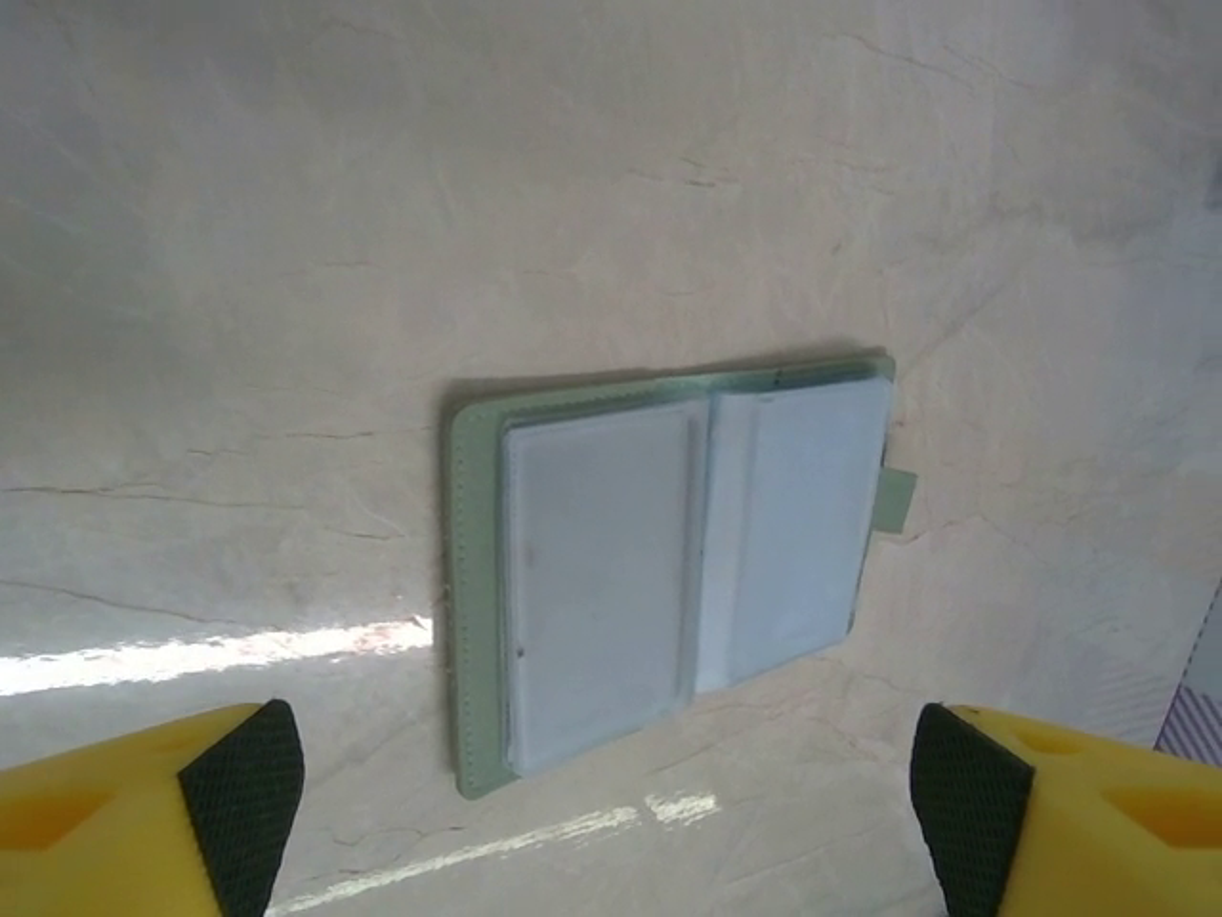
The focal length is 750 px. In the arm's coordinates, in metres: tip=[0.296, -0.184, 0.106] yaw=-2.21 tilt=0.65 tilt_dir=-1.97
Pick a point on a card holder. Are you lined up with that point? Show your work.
Card holder: at (669, 554)
Spot straight below the gripper: (359, 525)
Offset right in the image ≈ 0.079 m
Offset up in the image ≈ -0.025 m
Image right, in the arm's axes = (cos(yaw), sin(yaw)) = (cos(-2.21), sin(-2.21)) = (-0.597, -0.803)
Image up, in the arm's axes = (-sin(yaw), cos(yaw)) = (0.803, -0.597)
Move = offset right × image right + offset up × image up = 0.079 × (-0.597, -0.803) + (-0.025) × (0.803, -0.597) = (-0.067, -0.049) m
Goal = tip + move = (0.296, -0.184) + (-0.067, -0.049) = (0.229, -0.233) m
Length of the move = √((-0.067)² + (-0.049)²) = 0.083 m
Lined up (within 0.02 m)? 0.083 ≥ 0.02, so no
